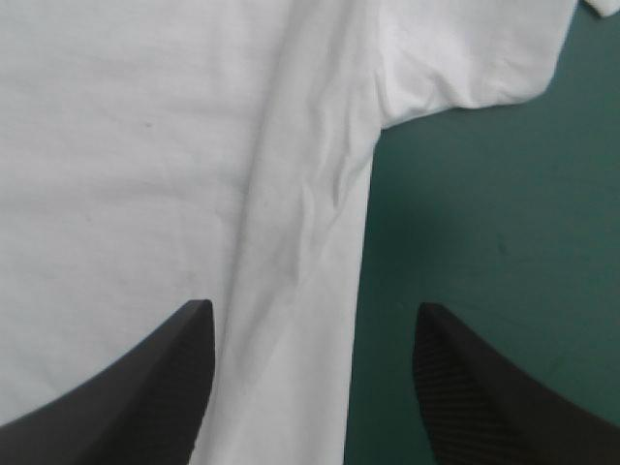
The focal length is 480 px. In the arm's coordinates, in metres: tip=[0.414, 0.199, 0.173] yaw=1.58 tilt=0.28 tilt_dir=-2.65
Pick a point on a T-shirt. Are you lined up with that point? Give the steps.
T-shirt: pixel (188, 140)
Where the gripper would land: (336, 265)
Error right in the image ≈ -0.064 m
Error up in the image ≈ 0.051 m
Image right, in the arm's axes = (cos(yaw), sin(yaw)) = (cos(1.58), sin(1.58)) = (-0.009, 1.000)
Image up, in the arm's axes = (-sin(yaw), cos(yaw)) = (-1.000, -0.009)
Move = error right × image right + error up × image up = -0.064 × (-0.009, 1.000) + 0.051 × (-1.000, -0.009) = (-0.050, -0.064) m
Goal = tip + move = (0.414, 0.199) + (-0.050, -0.064) = (0.364, 0.135) m
Length of the move = √((-0.050)² + (-0.064)²) = 0.081 m
Lined up (within 0.02 m)? 0.081 ≥ 0.02, so no
